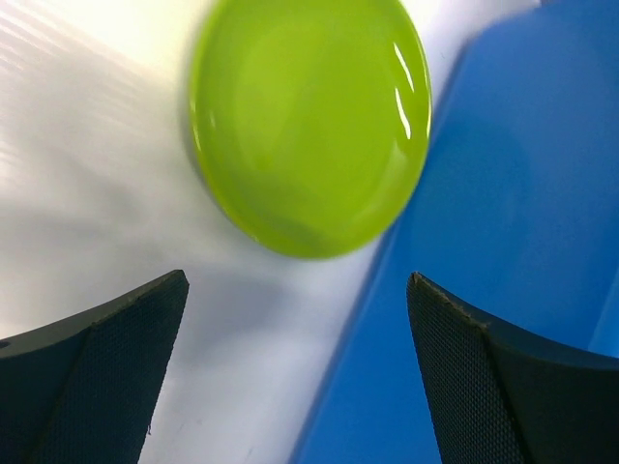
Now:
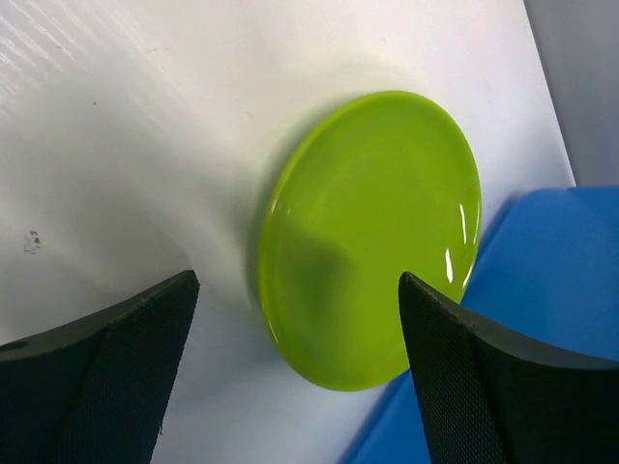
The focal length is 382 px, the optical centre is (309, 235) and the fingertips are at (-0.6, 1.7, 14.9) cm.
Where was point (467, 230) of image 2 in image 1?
[413, 78]
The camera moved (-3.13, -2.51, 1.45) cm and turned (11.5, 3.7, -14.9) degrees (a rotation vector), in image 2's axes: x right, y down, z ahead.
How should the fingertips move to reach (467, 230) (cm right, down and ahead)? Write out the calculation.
Match in image 1: (413, 78)
Lens distortion: small
Without the rotation = (413, 78) rotated by (-11.5, -3.7, 14.9) degrees = (407, 189)
Disparity in x = 407 - 467 = -60 px
Pixels from centre = 407 - 309 = 98 px
Depth = (focal length * move right - pixels from centre * move ahead) / disparity = (382 * (-3.13) - 98 * 1.45) / (-60) = (-1195.66 - 142.1) / (-60) = -1337.76 / (-60) = 22.3 cm
Right of the camera = (x - centre x) * depth / focal length = (467 - 309) * 22.3 / 382 = 9.2 cm
Down from the camera = (y - centre y) * depth / focal length = (230 - 235) * 22.3 / 382 = -0.3 cm
From the fingertips = (right, down, depth) - fingertips = (9.2, -0.3, 22.3) - (-0.6, 1.7, 14.9) = (9.8, -2.0, 7.4) cm
Would closing now pinch that exact spot? no
